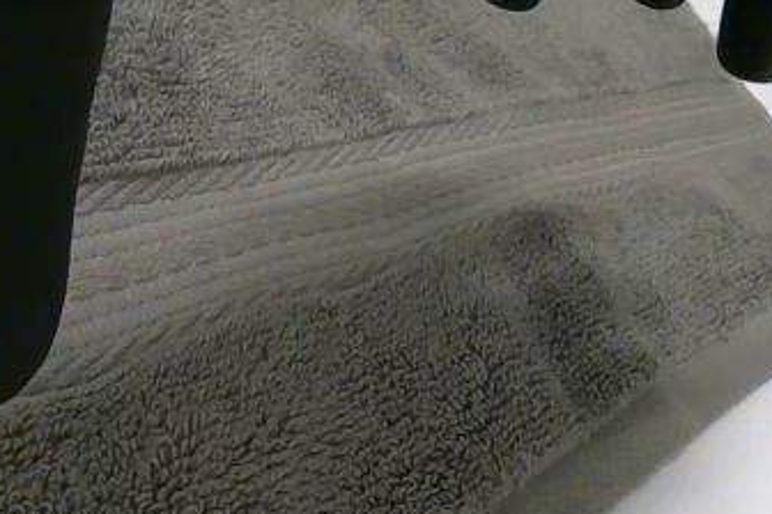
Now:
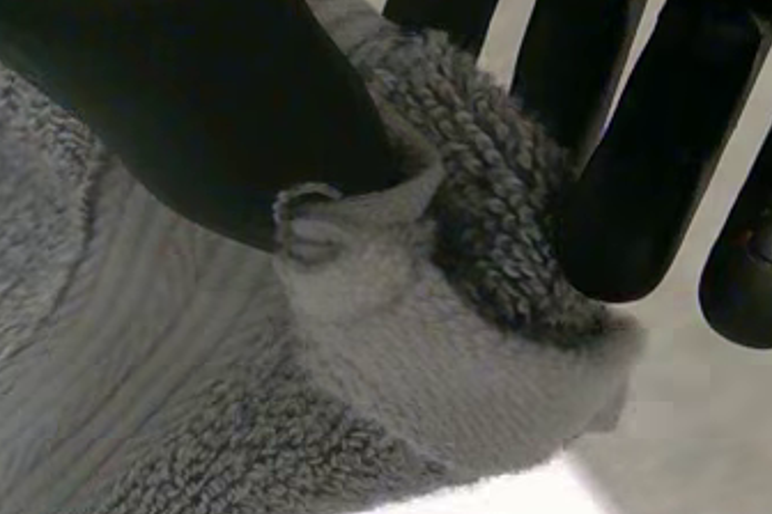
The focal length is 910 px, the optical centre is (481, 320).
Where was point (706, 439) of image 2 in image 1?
out of view
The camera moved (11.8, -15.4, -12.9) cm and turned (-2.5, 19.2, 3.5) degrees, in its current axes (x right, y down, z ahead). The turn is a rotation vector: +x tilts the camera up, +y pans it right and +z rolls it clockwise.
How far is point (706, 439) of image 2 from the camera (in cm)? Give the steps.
Match in image 1: out of view, so can't triangulate
Depth ≈ 71.5 cm
